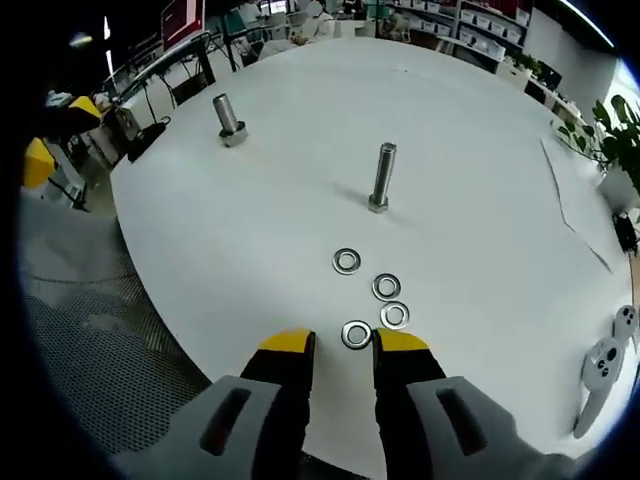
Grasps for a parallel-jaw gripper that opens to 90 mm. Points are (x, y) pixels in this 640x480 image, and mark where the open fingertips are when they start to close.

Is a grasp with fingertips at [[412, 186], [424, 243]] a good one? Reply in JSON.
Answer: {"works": false, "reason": "misses"}

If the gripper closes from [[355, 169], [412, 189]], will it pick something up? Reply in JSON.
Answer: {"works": true}

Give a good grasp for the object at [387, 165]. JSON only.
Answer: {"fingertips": [[355, 199], [405, 163]]}

